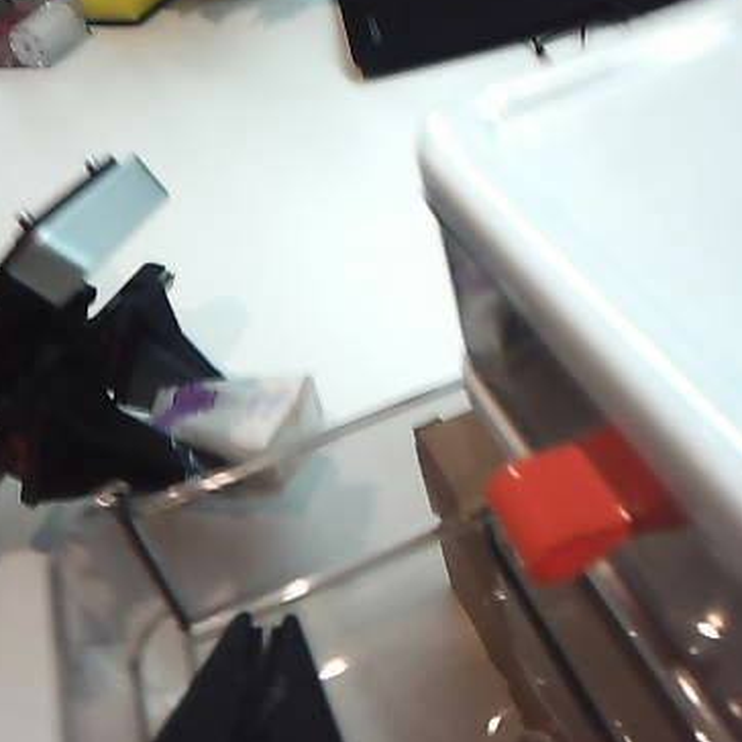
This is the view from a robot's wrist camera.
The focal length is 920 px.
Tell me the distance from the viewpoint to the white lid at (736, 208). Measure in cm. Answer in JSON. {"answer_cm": 13.0}
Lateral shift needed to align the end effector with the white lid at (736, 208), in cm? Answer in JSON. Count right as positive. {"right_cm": 6.1}
